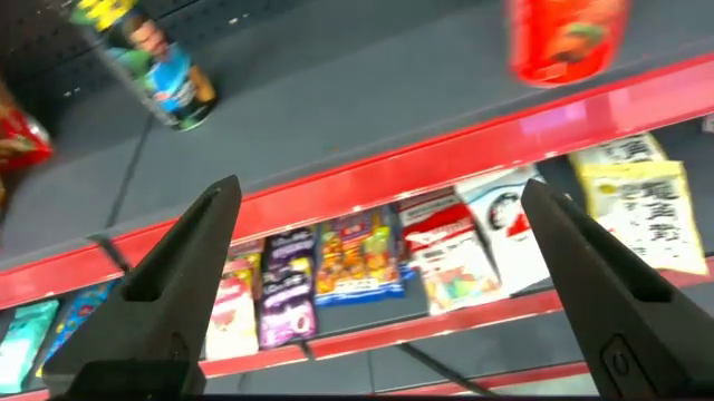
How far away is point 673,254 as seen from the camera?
51.8 cm

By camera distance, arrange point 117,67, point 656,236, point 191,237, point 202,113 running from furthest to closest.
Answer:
point 656,236, point 202,113, point 117,67, point 191,237

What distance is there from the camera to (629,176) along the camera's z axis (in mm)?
598

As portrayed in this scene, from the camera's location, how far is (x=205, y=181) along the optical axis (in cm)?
32.6

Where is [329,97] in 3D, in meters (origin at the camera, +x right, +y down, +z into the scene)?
(-0.025, -0.101, 0.335)

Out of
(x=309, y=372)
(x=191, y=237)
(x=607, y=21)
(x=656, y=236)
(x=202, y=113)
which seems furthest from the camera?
(x=309, y=372)

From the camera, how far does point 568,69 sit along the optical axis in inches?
9.47

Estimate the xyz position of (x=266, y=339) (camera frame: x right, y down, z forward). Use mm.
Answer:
(-167, 242, 672)

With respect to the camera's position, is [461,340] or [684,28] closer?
[684,28]

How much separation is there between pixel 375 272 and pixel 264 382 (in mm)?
639

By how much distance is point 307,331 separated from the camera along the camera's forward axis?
65.1 centimetres

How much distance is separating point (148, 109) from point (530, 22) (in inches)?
17.20

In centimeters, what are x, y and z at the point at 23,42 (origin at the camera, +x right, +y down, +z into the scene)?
(-46.4, -23.0, 50.6)

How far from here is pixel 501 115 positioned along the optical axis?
0.852ft

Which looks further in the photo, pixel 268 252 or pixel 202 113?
pixel 268 252

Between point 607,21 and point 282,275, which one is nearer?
point 607,21

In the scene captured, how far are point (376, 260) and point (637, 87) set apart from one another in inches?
18.79

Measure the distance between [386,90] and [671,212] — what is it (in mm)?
516

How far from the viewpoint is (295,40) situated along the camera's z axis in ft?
1.382

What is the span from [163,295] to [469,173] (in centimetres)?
24.3

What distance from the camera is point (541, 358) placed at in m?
0.864

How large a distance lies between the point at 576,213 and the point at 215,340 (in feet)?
2.421

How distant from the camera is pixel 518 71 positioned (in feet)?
0.874
